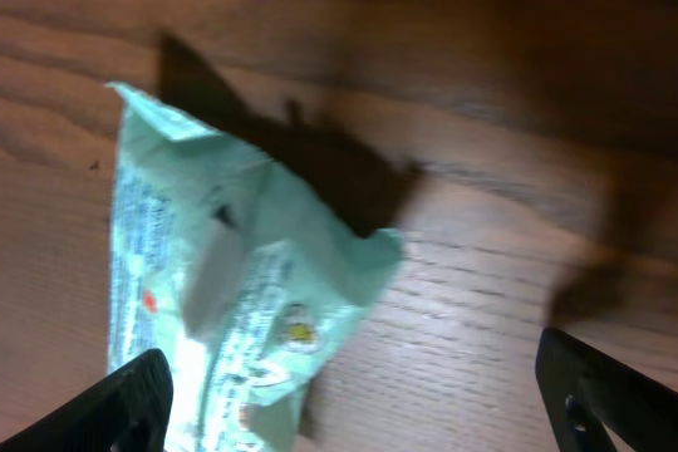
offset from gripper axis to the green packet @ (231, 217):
Left by 0.02 meters, up by 0.04 meters.
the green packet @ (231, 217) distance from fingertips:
0.04 meters.
